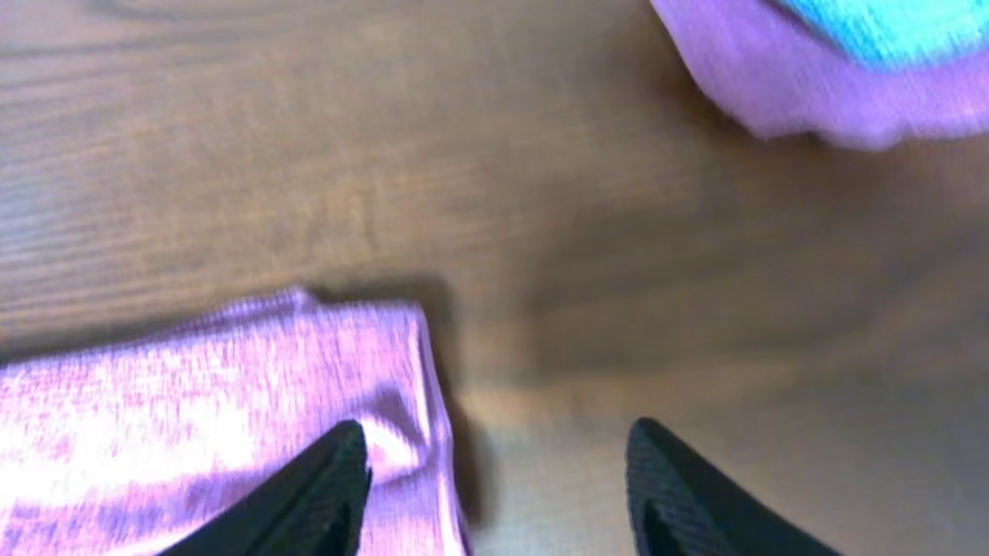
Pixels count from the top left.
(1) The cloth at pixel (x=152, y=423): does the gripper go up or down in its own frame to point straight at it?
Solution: Down
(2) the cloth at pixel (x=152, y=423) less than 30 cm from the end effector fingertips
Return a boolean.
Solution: True
